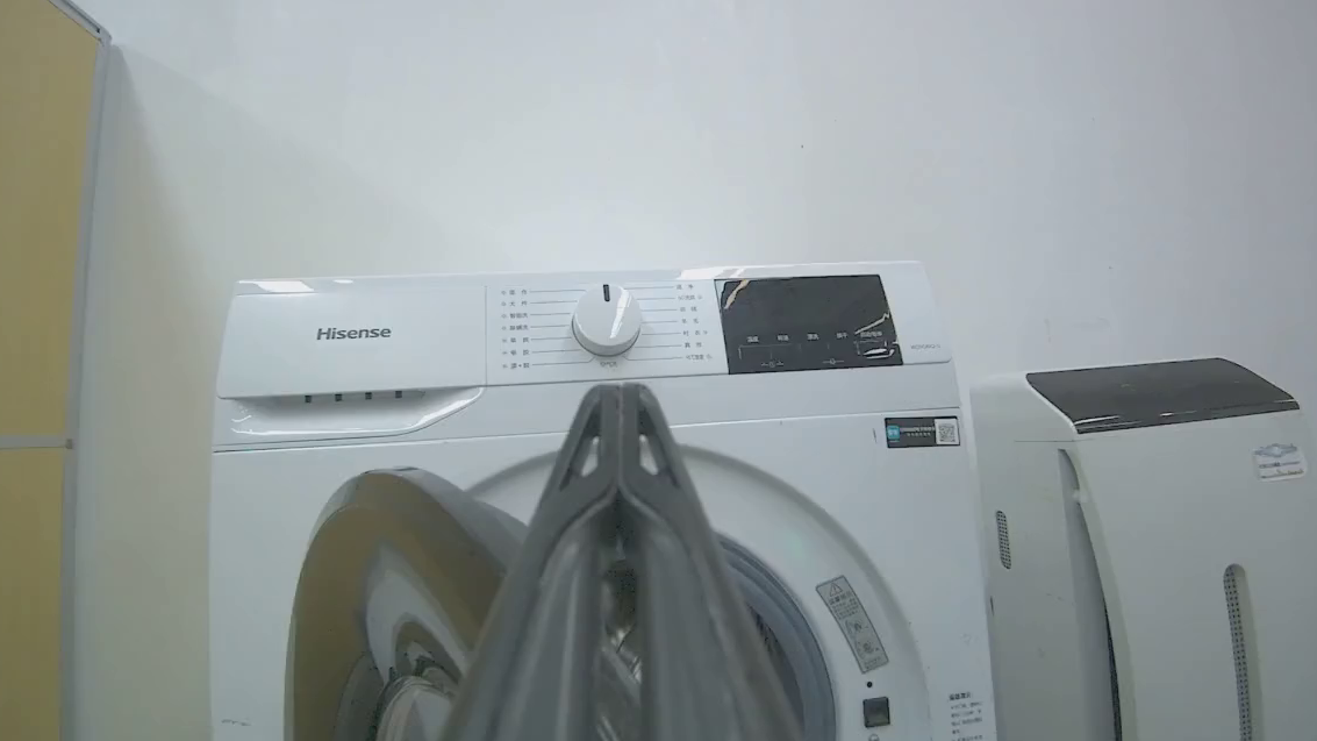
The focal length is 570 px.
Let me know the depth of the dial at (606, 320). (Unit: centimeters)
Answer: Around 46.6 centimeters.
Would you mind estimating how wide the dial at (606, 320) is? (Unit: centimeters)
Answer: Maybe 5.7 centimeters.
